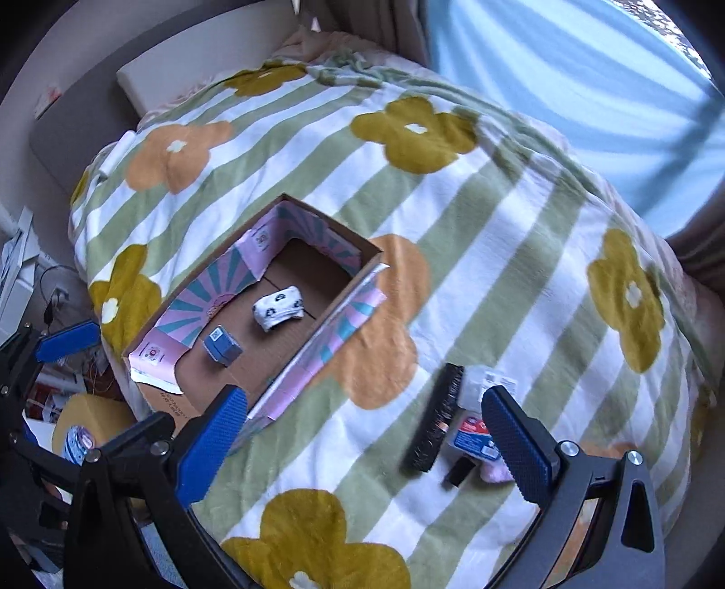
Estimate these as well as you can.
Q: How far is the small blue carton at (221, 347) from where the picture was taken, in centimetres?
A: The camera is 32.0 centimetres from the small blue carton at (221, 347).
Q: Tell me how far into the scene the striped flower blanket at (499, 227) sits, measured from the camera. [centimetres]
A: It's roughly 39.5 centimetres from the lens.
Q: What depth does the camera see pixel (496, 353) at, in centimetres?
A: Somewhere near 35.3 centimetres.
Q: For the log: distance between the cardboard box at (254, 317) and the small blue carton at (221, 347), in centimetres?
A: They're about 6.9 centimetres apart.
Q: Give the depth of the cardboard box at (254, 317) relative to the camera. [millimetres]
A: About 372 millimetres from the camera.
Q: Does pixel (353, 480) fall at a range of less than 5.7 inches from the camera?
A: No
